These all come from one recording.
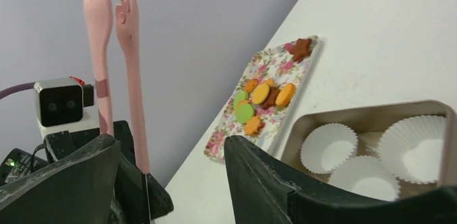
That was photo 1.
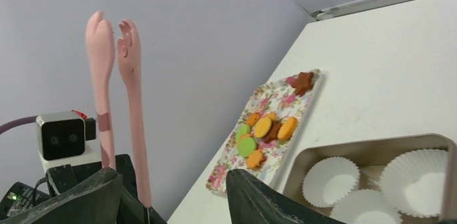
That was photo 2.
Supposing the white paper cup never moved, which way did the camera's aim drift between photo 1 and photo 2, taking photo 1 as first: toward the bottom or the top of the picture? the top
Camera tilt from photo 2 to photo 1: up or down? down
